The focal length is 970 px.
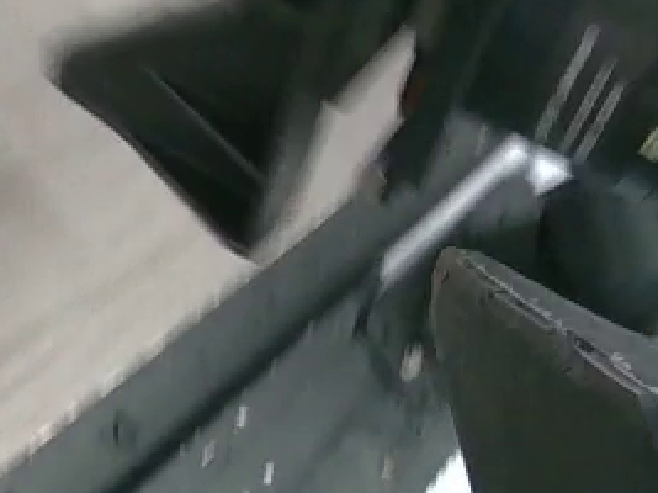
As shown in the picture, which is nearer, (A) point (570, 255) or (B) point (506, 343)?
(B) point (506, 343)

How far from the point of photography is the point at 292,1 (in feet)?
0.644

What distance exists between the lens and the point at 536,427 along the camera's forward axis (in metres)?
0.121

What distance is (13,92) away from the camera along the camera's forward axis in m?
0.401

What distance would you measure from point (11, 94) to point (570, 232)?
0.912ft

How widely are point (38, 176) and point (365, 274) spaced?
20.0 centimetres

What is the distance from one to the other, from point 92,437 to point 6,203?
0.346 feet

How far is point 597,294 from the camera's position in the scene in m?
0.489

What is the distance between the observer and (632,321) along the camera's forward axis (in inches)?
19.17

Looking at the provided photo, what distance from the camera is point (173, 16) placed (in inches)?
8.76

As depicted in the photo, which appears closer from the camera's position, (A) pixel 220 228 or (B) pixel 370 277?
(A) pixel 220 228

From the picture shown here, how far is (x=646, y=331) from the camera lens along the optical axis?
0.491m

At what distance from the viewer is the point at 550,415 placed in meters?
0.116

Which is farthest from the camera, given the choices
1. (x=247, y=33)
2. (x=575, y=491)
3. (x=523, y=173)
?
(x=523, y=173)

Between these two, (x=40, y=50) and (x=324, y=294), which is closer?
(x=40, y=50)

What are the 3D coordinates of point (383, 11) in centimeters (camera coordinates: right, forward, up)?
(1.0, 18.4, 4.5)

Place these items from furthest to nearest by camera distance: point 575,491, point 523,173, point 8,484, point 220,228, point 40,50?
point 523,173
point 40,50
point 8,484
point 220,228
point 575,491

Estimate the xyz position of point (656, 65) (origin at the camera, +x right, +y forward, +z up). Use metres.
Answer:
(0.069, 0.217, 0.039)

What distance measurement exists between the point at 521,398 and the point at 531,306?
1.1 cm

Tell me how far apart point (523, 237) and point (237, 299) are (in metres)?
0.161

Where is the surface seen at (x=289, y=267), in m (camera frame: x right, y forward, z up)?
(-0.021, 0.498, -0.010)

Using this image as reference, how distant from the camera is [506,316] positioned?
0.129 metres

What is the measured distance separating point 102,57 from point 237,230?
5.6 cm
